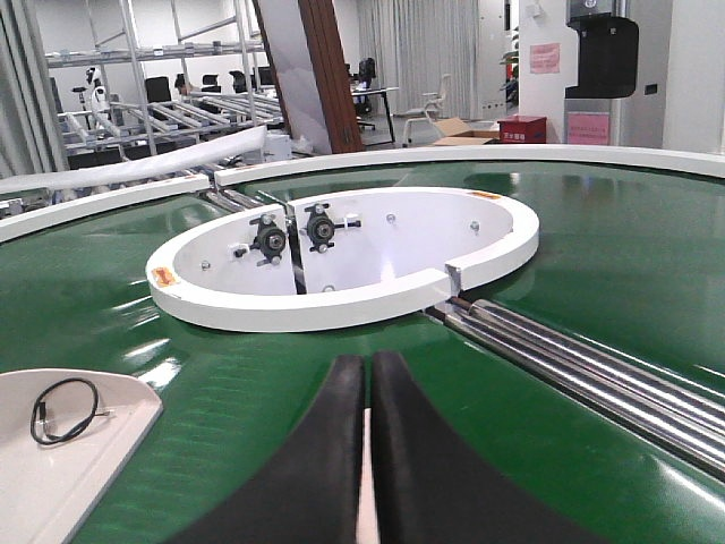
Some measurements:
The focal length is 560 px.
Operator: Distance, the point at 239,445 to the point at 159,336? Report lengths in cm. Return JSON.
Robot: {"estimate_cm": 27.5}
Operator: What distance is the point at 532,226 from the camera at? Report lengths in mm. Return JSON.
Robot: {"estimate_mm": 869}
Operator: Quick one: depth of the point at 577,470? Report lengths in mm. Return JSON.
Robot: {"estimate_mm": 425}
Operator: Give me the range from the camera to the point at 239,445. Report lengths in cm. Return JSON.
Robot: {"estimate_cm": 49.3}
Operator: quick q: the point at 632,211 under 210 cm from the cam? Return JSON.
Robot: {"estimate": true}
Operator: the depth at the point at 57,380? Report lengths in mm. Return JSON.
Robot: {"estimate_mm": 551}
